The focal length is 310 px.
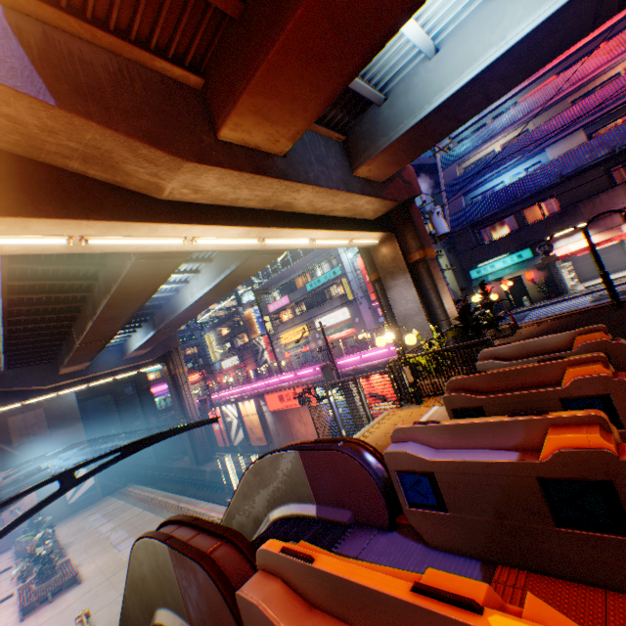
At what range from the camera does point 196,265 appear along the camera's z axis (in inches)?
744

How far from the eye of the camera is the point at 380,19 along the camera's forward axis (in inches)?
228

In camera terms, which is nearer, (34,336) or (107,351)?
(34,336)

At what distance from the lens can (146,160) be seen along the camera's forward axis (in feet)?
20.6

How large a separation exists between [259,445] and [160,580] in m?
29.6

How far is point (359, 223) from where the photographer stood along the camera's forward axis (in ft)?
43.7

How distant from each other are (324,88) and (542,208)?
885 inches

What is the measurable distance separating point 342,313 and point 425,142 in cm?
2542

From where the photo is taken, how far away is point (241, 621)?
2375 mm

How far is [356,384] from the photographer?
9.65 meters

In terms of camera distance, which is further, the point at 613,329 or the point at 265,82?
the point at 613,329

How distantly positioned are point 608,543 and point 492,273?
84.5 feet

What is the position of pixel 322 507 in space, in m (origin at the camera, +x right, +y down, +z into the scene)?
(0.13, 2.80, 4.51)

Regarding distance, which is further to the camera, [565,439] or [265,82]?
[265,82]

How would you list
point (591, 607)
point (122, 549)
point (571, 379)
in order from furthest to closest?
point (122, 549) → point (571, 379) → point (591, 607)

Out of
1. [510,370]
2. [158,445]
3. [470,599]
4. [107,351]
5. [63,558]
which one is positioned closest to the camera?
[470,599]

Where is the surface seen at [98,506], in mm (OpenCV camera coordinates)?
(-22957, 20656, 33469)

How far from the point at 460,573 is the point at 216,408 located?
35.0 meters

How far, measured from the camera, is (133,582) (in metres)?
4.78

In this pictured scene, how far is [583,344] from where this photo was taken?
487 cm

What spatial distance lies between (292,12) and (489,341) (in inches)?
293

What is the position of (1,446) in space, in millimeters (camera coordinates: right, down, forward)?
(-32037, 13730, 32188)

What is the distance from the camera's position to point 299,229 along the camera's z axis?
10516 millimetres
